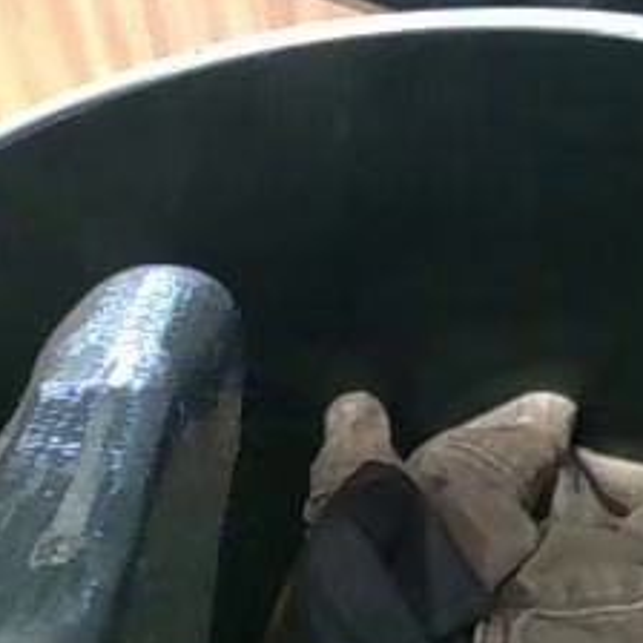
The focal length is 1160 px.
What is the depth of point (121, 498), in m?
0.07
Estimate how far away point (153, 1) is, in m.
0.91
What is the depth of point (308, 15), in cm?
78.4
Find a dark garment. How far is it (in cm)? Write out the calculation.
Pixel: (380, 607)
Edges: (294, 575), (471, 624)
Size in pixels = √((471 − 294)² + (624 − 575)²) = 184 px
Real size ≈ 5.1 cm
Distance = focal length × real size ÷ size in pixels = 1160 × 5.1 ÷ 184 = 32.2 cm
